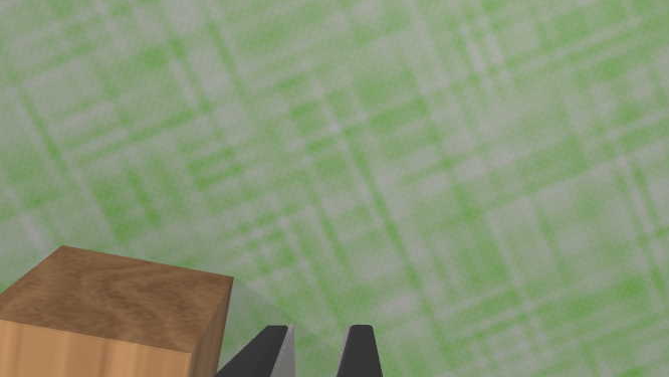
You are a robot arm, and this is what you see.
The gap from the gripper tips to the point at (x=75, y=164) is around 7.3 cm.
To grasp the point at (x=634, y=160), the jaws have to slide right.
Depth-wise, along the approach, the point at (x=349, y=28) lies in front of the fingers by 4.0 cm.
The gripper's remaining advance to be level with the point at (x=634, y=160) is 4.2 cm.
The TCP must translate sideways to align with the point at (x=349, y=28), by 0.3 cm to the right.
